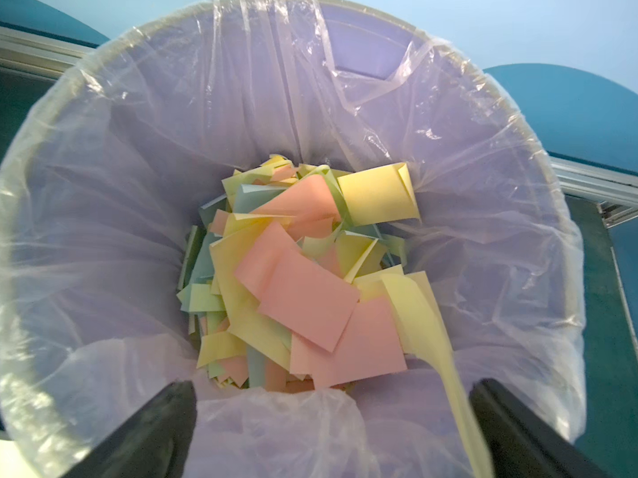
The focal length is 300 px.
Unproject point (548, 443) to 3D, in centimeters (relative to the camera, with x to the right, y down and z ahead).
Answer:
(5.0, 4.1, 6.4)

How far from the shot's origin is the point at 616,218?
489 mm

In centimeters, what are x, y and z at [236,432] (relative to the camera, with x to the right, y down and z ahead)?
(-3.2, 7.0, 11.8)

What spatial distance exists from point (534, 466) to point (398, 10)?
0.359 meters

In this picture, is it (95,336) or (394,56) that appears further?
(394,56)

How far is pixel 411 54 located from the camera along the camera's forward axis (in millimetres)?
186

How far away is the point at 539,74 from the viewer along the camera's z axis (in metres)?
0.341

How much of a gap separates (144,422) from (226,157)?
200mm

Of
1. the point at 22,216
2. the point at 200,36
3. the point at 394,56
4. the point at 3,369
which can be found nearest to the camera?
the point at 3,369

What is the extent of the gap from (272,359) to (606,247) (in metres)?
0.569

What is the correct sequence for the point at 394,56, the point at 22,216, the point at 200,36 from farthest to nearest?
the point at 394,56
the point at 200,36
the point at 22,216

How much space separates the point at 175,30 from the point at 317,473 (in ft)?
0.658

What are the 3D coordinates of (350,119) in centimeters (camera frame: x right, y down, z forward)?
(2.4, -8.7, 23.2)

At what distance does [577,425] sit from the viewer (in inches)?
4.44

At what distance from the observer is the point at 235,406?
13.2cm

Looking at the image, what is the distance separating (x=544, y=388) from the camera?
0.377 ft

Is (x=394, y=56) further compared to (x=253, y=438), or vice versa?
(x=394, y=56)

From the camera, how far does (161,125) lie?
18.0cm

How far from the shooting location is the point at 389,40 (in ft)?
0.609

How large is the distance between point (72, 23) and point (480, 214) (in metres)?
0.497

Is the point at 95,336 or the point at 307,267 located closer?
the point at 95,336

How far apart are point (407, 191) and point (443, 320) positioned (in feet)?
0.349

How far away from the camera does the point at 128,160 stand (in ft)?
0.544
